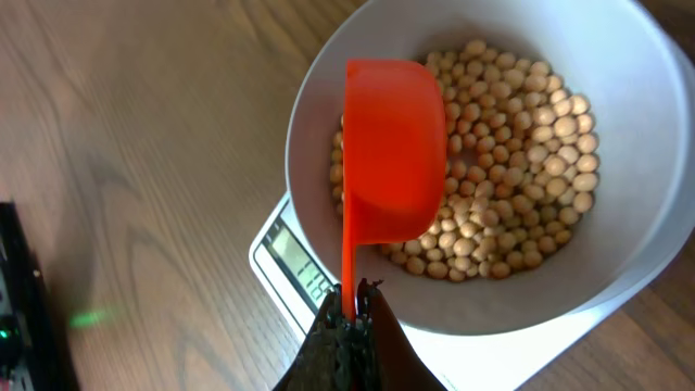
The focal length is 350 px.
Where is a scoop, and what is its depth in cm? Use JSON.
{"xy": [394, 130], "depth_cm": 9.8}
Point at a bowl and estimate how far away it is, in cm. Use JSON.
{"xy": [602, 42], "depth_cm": 11.1}
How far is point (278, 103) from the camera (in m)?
0.258
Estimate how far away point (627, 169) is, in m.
0.110
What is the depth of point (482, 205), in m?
0.137
